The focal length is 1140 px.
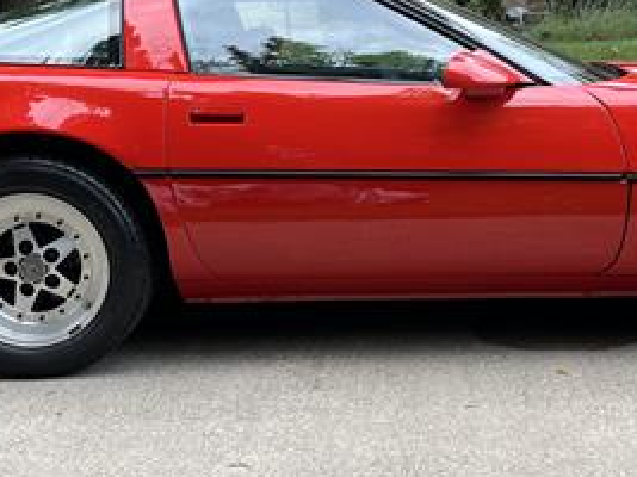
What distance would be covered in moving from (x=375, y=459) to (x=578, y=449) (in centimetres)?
54

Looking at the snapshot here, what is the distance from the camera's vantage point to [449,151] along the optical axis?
3622 mm

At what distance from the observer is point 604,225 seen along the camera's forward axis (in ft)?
11.9

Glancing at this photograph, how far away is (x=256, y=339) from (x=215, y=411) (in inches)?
29.5

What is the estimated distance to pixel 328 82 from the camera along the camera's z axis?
147 inches

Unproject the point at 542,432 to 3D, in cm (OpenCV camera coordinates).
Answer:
(63, 54, 318)

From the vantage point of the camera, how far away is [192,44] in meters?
3.84

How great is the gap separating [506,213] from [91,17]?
158 centimetres

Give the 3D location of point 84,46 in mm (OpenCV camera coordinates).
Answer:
(-788, -654, 3909)

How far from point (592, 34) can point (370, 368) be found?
11.2 meters

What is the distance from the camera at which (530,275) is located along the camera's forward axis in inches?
147

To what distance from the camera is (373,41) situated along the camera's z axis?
3.79 metres

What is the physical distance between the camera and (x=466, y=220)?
365 centimetres

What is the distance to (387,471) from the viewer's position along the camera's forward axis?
2.99 m

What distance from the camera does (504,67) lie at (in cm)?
361

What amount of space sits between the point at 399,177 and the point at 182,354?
104cm

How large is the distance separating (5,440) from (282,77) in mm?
1391

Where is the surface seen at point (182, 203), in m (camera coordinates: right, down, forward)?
(-0.43, -0.11, 3.71)
